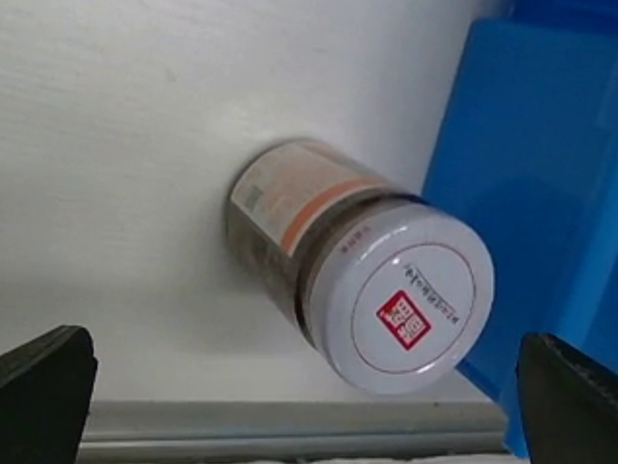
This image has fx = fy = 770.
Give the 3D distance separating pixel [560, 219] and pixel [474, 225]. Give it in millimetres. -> About 48 millimetres.
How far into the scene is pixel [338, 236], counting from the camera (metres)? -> About 0.23 metres.
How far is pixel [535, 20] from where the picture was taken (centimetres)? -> About 30 centimetres.
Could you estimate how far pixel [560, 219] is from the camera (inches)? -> About 10 inches.
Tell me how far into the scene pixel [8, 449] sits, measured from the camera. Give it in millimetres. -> About 113 millimetres.
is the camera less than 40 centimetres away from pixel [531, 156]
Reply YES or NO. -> YES.
